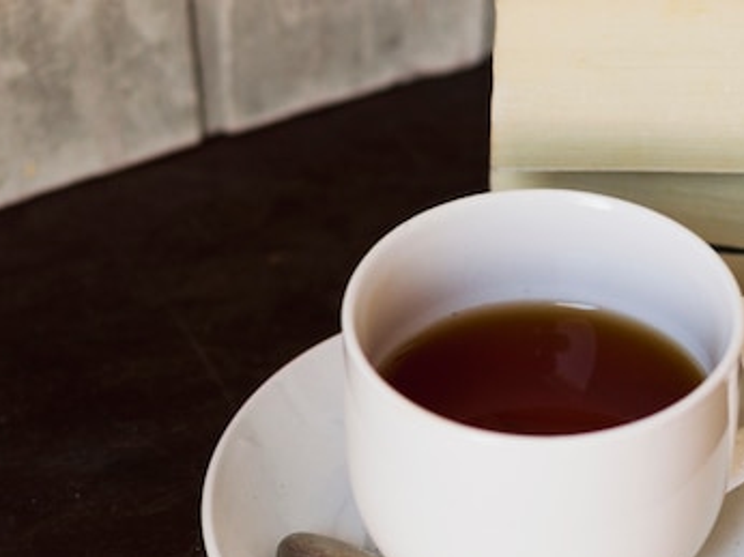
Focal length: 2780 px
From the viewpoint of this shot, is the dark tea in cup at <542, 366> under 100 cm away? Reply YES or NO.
YES.

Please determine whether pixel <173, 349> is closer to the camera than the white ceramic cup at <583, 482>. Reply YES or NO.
NO.

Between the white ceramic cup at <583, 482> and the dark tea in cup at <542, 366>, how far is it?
Approx. 7.1 cm.

